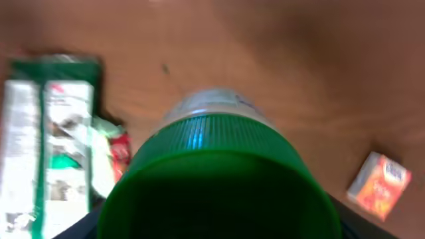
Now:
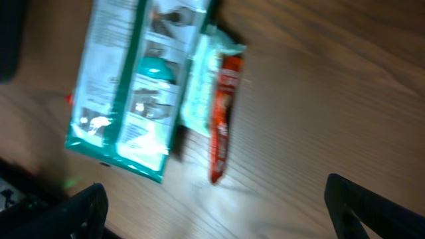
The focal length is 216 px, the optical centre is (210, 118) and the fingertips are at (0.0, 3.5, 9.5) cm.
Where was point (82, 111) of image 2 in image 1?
[5, 217]
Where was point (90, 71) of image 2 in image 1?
[9, 181]
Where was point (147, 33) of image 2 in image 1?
[49, 138]
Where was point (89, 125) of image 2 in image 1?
[15, 227]
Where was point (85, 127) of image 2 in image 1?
[11, 230]
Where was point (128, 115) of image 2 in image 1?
[49, 204]
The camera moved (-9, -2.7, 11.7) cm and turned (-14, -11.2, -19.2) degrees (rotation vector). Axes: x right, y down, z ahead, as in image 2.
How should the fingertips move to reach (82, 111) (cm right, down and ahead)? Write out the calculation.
Match in image 1: (5, 217)
Lens distortion: small, but the point shifts too little to triangulate reliably
Depth by eye ≈ 26.9 cm
Right of the camera ≈ -16.2 cm
Down from the camera ≈ -0.9 cm
From the fingertips = (right, down, depth) − fingertips = (-16.2, -0.9, 26.9) − (0.0, 3.5, 9.5) = (-16.2, -4.4, 17.4) cm
Between the fingers? no
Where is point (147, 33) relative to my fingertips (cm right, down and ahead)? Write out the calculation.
Match in image 1: (49, 138)
Lens distortion: small
With the camera's turn undone = (49, 138) rotated by (14, 11.2, 19.2) degrees = (113, 43)
Disparity in x = 113 − 147 = -34 px
Pixels from centre = 113 − 210 = -97 px
Depth = (focal length × move right − pixels from centre × move ahead) ÷ disparity = (216 × (-9) − (-97) × 11.7) ÷ (-34) = (-1944 − (-1134.9)) ÷ (-34) = -809.1 ÷ (-34) = 23.8 cm
Right of the camera = (x − centre x) × depth ÷ focal length = (147 − 210) × 23.8 ÷ 216 = -6.9 cm
Down from the camera = (y − centre y) × depth ÷ focal length = (33 − 118) × 23.8 ÷ 216 = -9.4 cm
From the fingertips = (right, down, depth) − fingertips = (-6.9, -9.4, 23.8) − (0.0, 3.5, 9.5) = (-6.9, -12.9, 14.3) cm
Between the fingers? no
